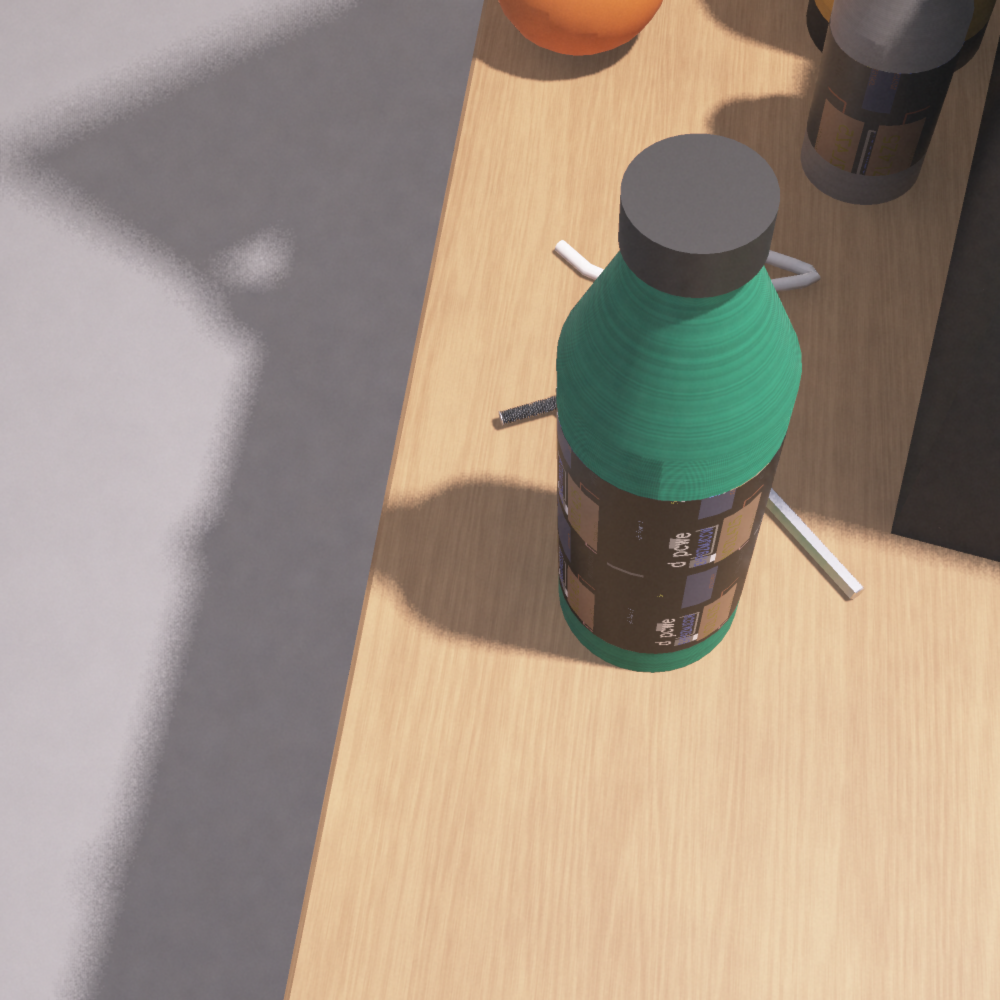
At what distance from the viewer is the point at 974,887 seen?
35.3cm

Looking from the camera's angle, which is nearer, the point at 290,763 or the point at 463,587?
the point at 463,587

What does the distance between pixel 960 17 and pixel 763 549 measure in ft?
0.581

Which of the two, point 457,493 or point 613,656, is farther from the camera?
point 457,493

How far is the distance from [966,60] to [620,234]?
0.314 metres

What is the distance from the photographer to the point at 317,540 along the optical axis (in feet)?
4.216

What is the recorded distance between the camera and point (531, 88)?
505mm

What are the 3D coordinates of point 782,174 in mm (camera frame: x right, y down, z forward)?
(104, -120, 479)

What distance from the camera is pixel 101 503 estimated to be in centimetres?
131.6

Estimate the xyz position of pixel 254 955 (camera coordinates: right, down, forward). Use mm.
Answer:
(-206, 383, 1096)

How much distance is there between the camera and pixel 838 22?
1.374ft

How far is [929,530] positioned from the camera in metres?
0.397

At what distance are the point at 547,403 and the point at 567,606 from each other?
0.076 metres

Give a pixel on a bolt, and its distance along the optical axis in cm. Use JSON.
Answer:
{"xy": [528, 410], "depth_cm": 42.6}

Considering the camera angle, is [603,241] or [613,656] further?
[603,241]

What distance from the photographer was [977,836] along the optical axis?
1.179 ft

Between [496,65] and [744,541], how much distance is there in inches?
10.43

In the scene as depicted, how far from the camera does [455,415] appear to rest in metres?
0.434
